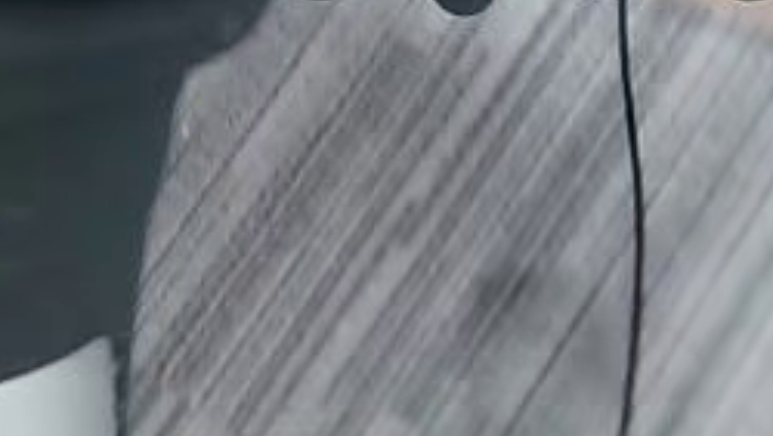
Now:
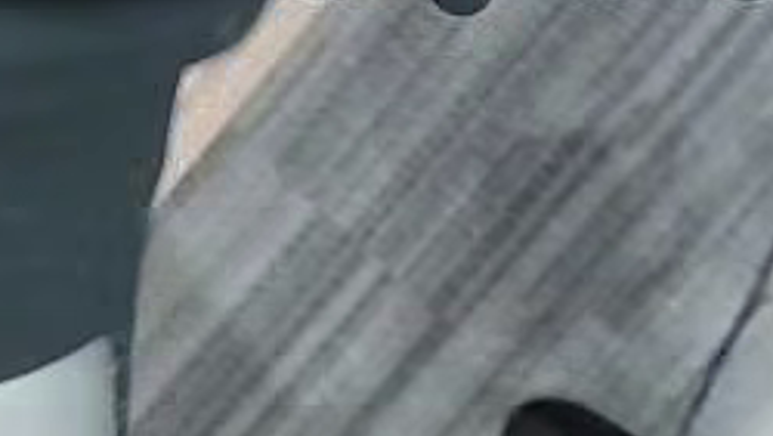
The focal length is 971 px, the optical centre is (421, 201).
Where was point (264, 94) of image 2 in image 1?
hidden
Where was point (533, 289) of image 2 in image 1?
[330, 384]
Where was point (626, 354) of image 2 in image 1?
[425, 435]
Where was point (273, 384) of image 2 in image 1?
out of view
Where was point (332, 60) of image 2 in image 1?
hidden
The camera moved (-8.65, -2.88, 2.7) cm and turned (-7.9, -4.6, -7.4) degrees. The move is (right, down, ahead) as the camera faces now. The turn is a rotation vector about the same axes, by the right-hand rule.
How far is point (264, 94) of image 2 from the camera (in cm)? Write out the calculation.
Same point in image 1: hidden, so can't triangulate
Depth by eye ≈ 63.9 cm
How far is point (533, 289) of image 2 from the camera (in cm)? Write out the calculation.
Same point in image 1: (330, 384)
Lens distortion: small
Without the rotation = (330, 384) rotated by (7.9, 4.6, 7.4) degrees = (395, 240)
Shift in x = 395 - 533 = -138 px
Pixels from centre = 395 - 421 = -26 px
Depth = (focal length * move right - pixels from centre * move ahead) / shift = (971 * (-8.65) - (-26) * 2.7) / (-138) = (-8399.15 - (-70.2)) / (-138) = -8328.95 / (-138) = 60.4 cm
